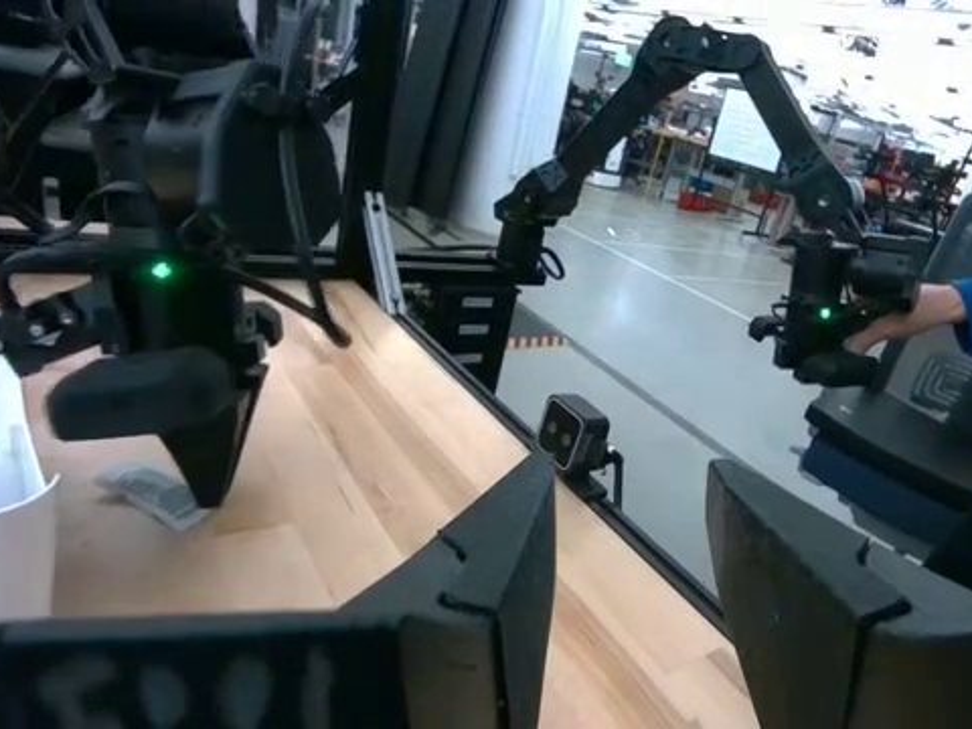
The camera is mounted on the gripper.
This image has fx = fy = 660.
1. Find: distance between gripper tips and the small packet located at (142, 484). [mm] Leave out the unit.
322
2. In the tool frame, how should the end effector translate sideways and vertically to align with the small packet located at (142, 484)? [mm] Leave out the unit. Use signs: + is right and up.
-232, -112
